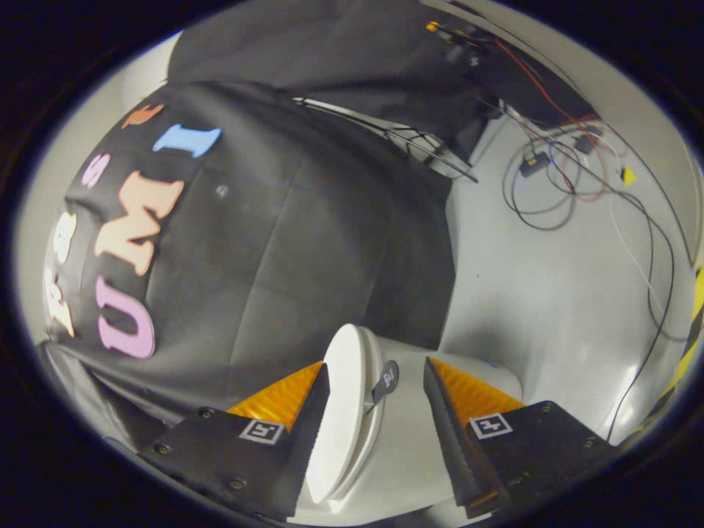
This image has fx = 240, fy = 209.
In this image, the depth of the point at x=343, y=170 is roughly 83.0 cm.
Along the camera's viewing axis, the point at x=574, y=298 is 34.6 cm out.
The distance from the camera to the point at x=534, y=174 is 55.7 cm.
